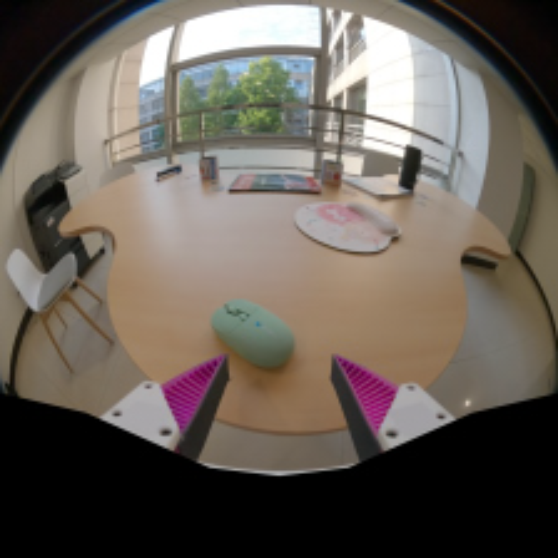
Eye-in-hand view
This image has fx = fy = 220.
Please report the distance between the lens and point x=185, y=215. (Unit: millimetres) Digits only.
484
Point x=242, y=335 nearer to the lens than point x=337, y=330? Write 1 for yes and 0 for no.
1
Who's farther from the camera here, point x=193, y=302 or point x=412, y=185?
point x=412, y=185
Is point x=337, y=447 less than 280 millimeters from the camera? Write 1 for yes and 0 for no.
0
the camera and point x=195, y=217 less than 200 millimeters apart? Write 1 for yes and 0 for no.
0
